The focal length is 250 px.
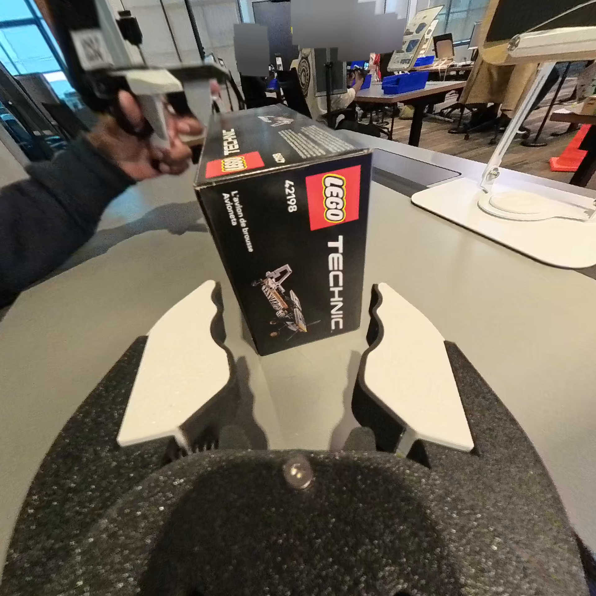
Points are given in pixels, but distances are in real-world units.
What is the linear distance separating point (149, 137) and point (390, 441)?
0.414m

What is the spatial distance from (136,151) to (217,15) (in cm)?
695.3

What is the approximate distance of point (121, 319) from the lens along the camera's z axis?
0.269 m

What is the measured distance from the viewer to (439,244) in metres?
0.296

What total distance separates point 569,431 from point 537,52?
393mm

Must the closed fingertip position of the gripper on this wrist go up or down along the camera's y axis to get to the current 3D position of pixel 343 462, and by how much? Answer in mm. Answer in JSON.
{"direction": "down", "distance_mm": 42}

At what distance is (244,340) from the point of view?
228mm

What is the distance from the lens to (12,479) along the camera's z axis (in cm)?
16.6

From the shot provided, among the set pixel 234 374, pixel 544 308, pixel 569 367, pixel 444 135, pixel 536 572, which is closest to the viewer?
pixel 536 572

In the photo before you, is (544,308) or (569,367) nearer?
(569,367)

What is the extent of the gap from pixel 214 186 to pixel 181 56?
271.25 inches

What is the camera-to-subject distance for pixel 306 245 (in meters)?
0.150

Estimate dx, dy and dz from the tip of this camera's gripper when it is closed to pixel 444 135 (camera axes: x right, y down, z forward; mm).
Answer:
(2070, -2285, 3385)

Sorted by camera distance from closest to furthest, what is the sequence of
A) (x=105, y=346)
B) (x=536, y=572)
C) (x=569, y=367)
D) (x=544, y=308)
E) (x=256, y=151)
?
(x=536, y=572) < (x=256, y=151) < (x=569, y=367) < (x=544, y=308) < (x=105, y=346)

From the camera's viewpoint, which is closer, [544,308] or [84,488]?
[84,488]

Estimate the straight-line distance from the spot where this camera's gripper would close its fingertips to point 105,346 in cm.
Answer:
21.9

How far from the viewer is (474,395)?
0.070 metres

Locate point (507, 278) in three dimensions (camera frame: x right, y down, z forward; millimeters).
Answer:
(203, -19, 242)

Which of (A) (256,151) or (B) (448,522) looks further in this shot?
(A) (256,151)

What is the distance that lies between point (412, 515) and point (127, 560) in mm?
47

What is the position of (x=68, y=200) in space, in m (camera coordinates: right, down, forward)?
(-0.297, -0.126, 0.323)

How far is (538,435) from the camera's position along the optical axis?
0.147m

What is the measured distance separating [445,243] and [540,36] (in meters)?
0.236

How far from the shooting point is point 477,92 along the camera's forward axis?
2.858 metres

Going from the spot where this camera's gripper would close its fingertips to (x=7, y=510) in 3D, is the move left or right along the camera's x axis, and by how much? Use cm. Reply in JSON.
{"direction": "left", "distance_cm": 17.7}

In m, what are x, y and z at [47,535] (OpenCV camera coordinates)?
(-0.044, 0.042, 0.044)

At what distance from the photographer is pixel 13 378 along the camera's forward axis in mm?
229
